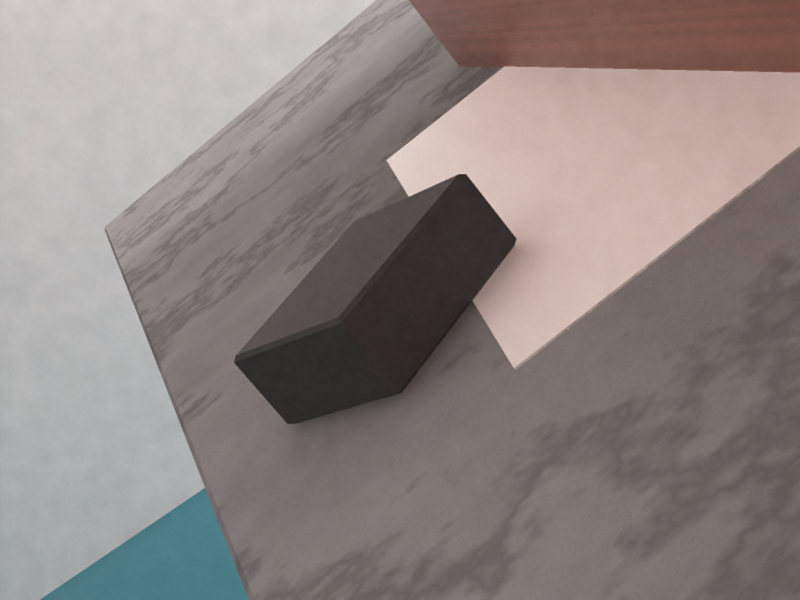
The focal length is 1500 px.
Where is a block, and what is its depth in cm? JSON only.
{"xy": [377, 302], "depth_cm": 36.1}
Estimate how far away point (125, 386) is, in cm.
363.4
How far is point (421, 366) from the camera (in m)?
0.367
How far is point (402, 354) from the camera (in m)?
0.362
